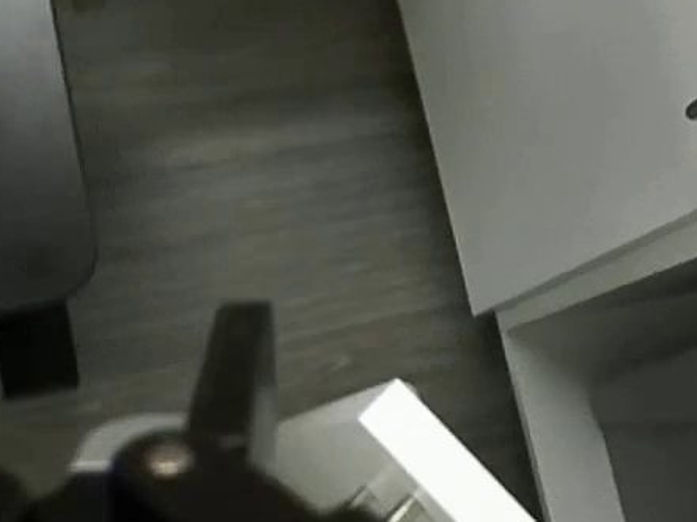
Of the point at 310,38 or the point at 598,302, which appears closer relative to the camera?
the point at 598,302

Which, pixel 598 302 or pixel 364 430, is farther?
pixel 598 302

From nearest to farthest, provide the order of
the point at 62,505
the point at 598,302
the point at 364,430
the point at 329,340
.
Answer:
1. the point at 62,505
2. the point at 364,430
3. the point at 598,302
4. the point at 329,340

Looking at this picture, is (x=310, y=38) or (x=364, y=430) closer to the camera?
(x=364, y=430)

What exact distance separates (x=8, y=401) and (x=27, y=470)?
6.8 cm

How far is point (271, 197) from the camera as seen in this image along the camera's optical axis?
1.172 meters

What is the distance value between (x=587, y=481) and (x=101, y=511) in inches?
36.87

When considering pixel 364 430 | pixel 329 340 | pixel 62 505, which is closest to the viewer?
pixel 62 505

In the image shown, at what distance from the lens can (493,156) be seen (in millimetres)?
954

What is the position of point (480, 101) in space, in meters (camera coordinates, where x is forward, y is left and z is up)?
(0.956, -0.110, 0.134)

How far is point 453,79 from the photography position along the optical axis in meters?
1.028

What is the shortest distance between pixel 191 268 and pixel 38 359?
16.9 cm

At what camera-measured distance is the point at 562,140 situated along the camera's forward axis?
80.0 centimetres

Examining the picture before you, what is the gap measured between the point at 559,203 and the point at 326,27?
0.470 m

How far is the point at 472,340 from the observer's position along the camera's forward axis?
1179 millimetres

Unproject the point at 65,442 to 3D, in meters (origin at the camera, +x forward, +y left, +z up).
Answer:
(1.111, 0.269, -0.172)

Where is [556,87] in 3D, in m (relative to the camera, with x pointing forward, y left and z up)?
(0.789, -0.143, 0.120)

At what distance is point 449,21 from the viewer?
1004mm

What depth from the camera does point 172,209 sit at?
115.5 cm

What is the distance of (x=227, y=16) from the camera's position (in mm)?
1194

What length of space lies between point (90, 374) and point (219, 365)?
3.337ft

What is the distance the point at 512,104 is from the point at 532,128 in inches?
1.74

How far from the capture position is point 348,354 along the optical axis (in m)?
1.161
